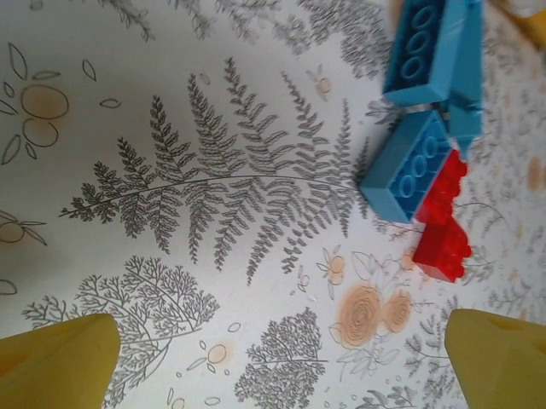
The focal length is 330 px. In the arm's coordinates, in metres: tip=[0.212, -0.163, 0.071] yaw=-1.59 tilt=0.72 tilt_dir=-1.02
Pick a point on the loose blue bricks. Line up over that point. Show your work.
Loose blue bricks: at (406, 166)
Going straight down, the gripper lands at: (196, 275)
Offset right in the image ≈ 0.120 m
Offset up in the image ≈ 0.046 m
Image right, in the arm's axes = (cos(yaw), sin(yaw)) = (cos(-1.59), sin(-1.59)) = (-0.019, -1.000)
Image up, in the arm's axes = (-sin(yaw), cos(yaw)) = (1.000, -0.019)
Move = offset right * image right + offset up * image up = 0.120 * (-0.019, -1.000) + 0.046 * (1.000, -0.019) = (0.044, -0.121) m
Goal = tip + move = (0.212, -0.163) + (0.044, -0.121) = (0.256, -0.284) m
Length of the move = sqrt(0.044^2 + (-0.121)^2) = 0.129 m
Lined up before the move (within 0.02 m)? 0.129 >= 0.02, so no
